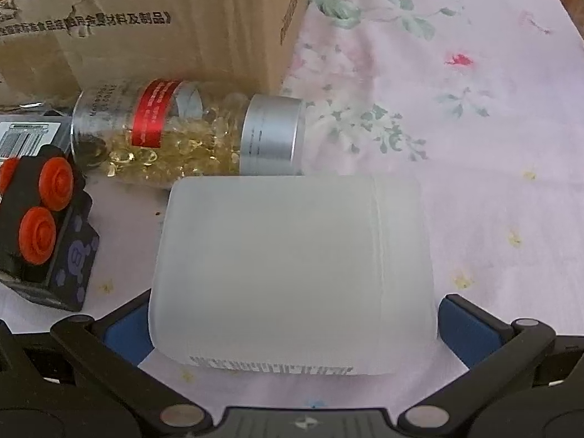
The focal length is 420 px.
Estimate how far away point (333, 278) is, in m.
0.11
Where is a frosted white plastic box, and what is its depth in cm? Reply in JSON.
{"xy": [292, 269], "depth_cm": 11.3}
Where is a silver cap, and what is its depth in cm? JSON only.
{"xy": [271, 136], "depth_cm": 14.4}
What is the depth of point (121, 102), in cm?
14.4
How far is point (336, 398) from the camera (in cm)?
13.2
